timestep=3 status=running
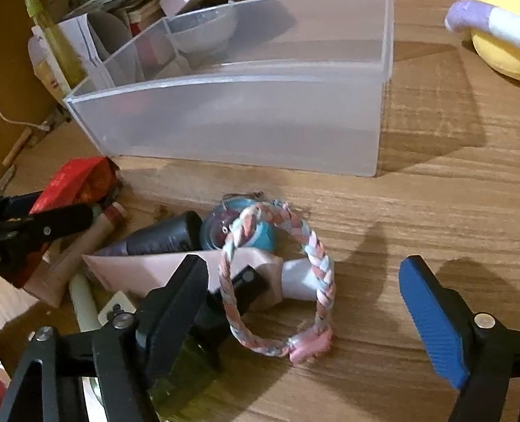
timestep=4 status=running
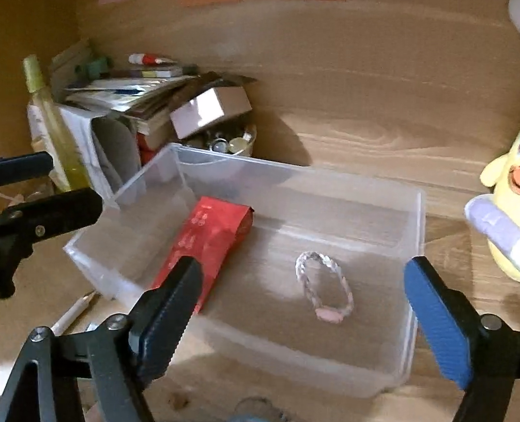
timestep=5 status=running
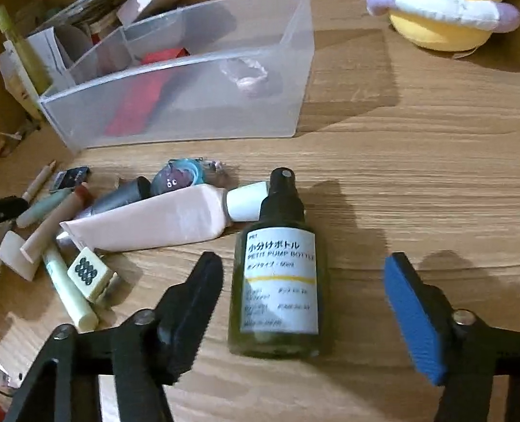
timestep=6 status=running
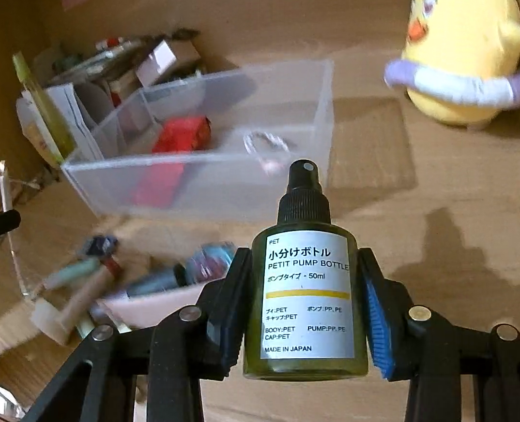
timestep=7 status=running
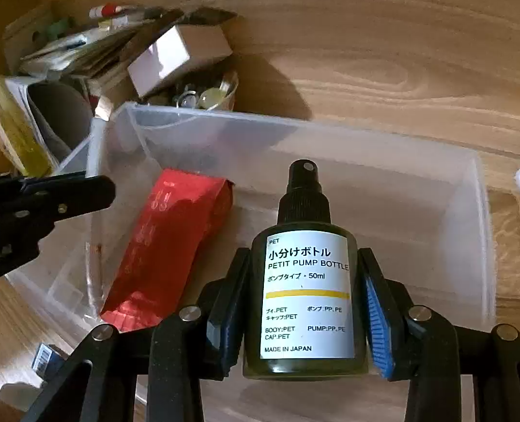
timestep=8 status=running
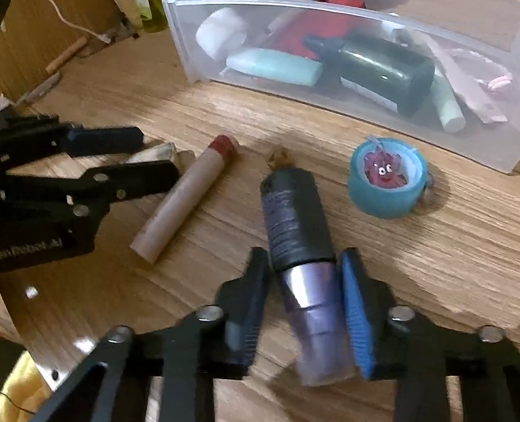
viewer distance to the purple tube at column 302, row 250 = 107 mm.
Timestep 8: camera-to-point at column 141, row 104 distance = 229 mm.
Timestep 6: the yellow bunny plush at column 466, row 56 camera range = 181 mm.
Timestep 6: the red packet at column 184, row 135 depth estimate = 331 mm.
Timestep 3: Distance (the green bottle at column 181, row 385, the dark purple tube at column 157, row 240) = 78 mm.
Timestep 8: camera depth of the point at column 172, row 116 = 210 mm.
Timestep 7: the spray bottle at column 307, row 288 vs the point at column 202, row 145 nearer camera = The spray bottle at column 307, row 288.
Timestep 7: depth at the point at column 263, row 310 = 88 mm.
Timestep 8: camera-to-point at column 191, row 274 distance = 138 mm.
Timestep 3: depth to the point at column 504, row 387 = 39 mm.
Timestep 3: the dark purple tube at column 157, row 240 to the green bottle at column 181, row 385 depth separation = 51 mm.
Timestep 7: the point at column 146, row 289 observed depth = 182 mm.
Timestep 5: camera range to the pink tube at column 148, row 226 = 171 mm.
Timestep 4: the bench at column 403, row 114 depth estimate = 288 mm.
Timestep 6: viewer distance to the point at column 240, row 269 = 99 mm.
